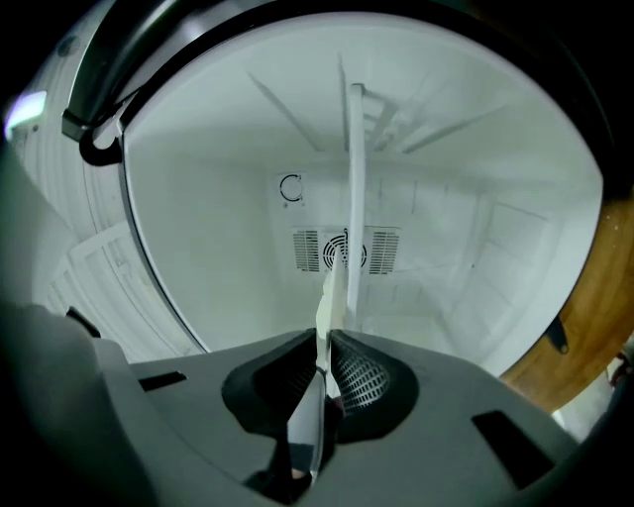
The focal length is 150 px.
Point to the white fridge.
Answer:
[229, 219]

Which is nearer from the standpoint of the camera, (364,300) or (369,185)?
(369,185)

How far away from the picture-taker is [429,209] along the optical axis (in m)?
0.240

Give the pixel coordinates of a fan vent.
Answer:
(344, 249)

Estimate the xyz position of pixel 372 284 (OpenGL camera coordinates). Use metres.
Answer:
(0.123, -0.063, -0.321)

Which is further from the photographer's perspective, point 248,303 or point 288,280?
point 288,280

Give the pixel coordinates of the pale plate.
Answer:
(325,302)

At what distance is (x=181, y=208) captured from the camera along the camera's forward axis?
146 millimetres

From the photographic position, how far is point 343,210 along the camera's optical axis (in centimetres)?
26.8

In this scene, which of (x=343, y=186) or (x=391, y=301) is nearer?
(x=343, y=186)

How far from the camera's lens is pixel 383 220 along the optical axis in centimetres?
26.2

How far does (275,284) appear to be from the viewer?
339 millimetres

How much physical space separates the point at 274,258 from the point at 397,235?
0.862 feet

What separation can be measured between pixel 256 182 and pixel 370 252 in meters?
0.263

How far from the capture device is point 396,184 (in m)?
0.232

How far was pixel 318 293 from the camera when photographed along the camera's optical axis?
355 mm

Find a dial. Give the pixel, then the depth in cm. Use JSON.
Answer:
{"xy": [291, 186], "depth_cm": 26.2}

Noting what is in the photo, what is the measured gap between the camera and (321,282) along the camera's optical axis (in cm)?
34.1

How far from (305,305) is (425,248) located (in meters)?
0.311

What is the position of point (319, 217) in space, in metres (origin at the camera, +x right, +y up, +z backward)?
(0.002, 0.075, -0.280)

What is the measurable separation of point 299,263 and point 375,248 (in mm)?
166
